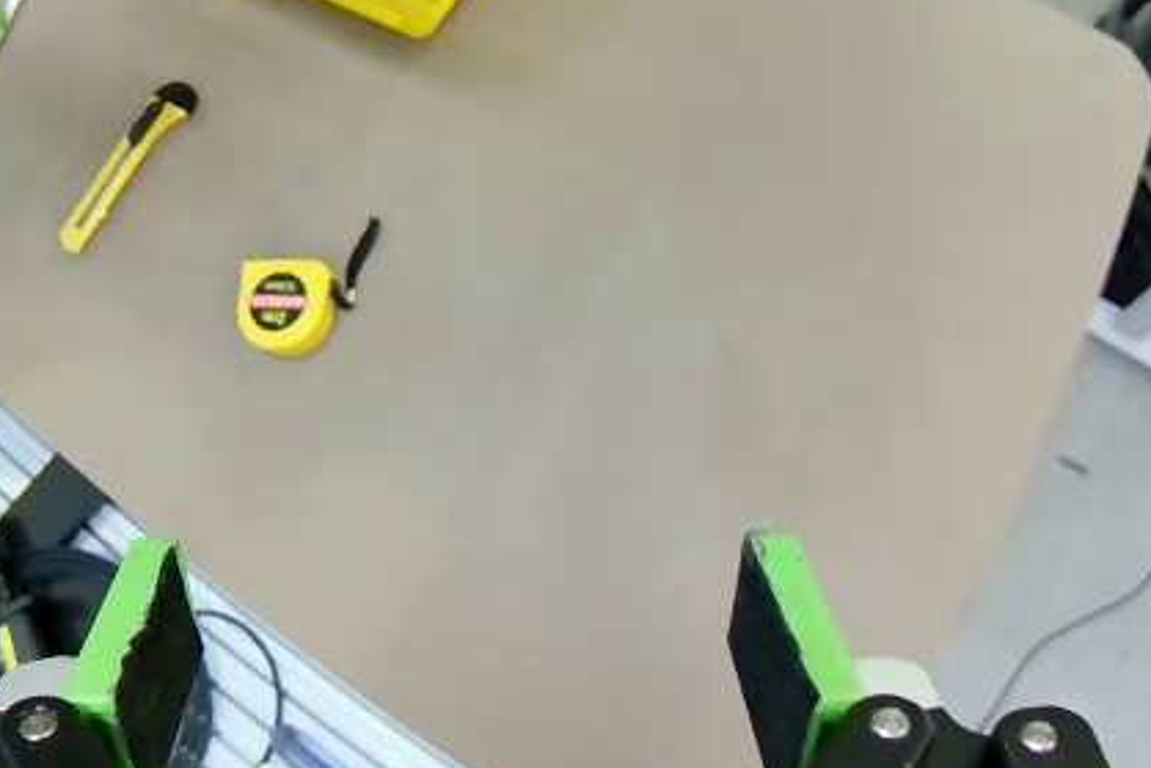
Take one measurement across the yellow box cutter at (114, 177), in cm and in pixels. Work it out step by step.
True span ~ 14.4 cm
Edges: (61, 244), (186, 87)
Span in pixels = sqrt((186 - 61)**2 + (244 - 87)**2) = 201 px
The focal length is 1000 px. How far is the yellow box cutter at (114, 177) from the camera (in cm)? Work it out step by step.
Depth = focal length * true span / span in pixels = 1000 * 14.4 / 201 = 71.6 cm
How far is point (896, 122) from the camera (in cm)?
58.1
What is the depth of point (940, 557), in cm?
48.8
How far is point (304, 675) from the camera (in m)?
0.677
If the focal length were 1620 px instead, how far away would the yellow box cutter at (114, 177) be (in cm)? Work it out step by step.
Depth = focal length * true span / span in pixels = 1620 * 14.4 / 201 = 116.1 cm
